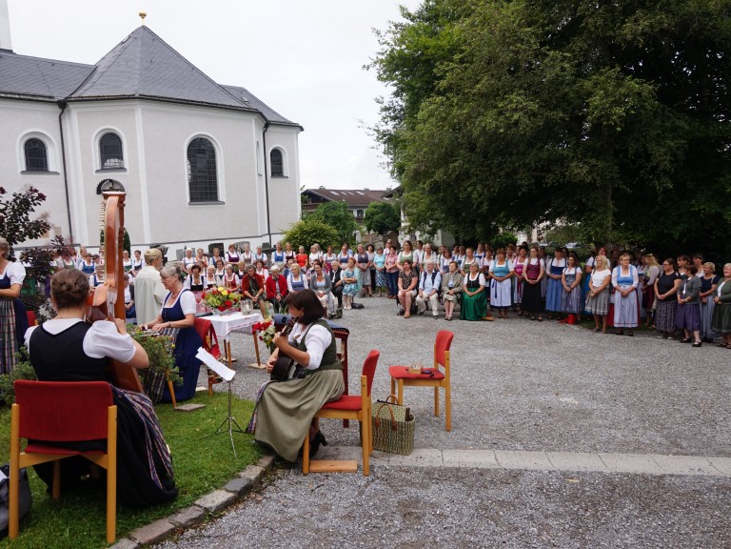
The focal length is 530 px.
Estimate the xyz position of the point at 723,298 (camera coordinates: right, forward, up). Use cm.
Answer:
(676, 991, -46)

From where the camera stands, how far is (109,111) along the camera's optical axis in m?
25.9

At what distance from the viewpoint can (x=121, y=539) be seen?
362cm

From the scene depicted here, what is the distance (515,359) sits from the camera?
30.9 ft

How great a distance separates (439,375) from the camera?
20.4 ft

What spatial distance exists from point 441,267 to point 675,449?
10015 millimetres

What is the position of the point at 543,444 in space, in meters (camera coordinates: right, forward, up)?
(1.93, 5.68, -1.83)

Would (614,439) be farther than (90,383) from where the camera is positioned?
Yes

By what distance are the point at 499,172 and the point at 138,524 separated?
12.2 meters

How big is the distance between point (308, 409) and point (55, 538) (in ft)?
6.90

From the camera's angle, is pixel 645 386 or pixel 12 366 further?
pixel 645 386

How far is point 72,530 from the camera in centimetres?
364

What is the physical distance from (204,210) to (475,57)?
19160mm

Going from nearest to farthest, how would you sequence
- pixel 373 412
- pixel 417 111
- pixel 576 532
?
pixel 576 532 < pixel 373 412 < pixel 417 111

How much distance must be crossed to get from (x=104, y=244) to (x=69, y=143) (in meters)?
27.1

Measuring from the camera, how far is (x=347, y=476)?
488 cm

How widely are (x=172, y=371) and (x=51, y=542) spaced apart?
282 centimetres

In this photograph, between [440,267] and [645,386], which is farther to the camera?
[440,267]

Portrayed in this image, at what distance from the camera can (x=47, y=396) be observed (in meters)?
3.39

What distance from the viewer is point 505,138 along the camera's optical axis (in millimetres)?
13469

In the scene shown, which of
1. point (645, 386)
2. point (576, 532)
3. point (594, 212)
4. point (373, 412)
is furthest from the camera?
point (594, 212)

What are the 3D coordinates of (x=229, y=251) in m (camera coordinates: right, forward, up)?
(-5.62, 21.78, 0.97)

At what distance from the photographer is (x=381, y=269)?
17.3 meters
